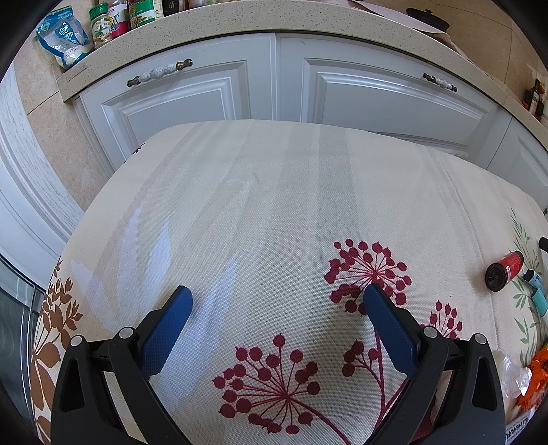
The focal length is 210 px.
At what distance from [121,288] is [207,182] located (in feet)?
0.35

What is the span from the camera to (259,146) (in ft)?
0.65

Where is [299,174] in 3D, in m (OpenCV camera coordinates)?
(0.019, -0.047, 0.171)

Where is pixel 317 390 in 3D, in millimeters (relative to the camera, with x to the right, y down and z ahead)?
(20, 79, 81)

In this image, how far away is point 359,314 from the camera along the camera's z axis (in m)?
0.10

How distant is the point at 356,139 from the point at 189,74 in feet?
0.94

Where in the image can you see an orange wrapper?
[534, 380]

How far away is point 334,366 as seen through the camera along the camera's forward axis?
8.8cm

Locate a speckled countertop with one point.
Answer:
[240,20]

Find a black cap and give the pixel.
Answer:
[501,272]

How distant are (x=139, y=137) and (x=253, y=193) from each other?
1.130 ft

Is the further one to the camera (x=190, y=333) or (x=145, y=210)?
(x=145, y=210)

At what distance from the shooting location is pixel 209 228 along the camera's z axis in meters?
0.14

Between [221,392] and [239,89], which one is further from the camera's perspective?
[239,89]

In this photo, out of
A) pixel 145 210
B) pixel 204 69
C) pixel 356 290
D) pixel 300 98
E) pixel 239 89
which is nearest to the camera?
pixel 356 290

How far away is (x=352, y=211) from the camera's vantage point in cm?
14.6

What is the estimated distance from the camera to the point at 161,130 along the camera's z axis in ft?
1.06

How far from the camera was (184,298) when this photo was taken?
0.326 feet

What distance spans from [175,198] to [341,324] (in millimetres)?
151

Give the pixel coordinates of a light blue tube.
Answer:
(536,284)

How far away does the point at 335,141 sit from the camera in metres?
0.20

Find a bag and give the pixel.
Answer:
[65,37]
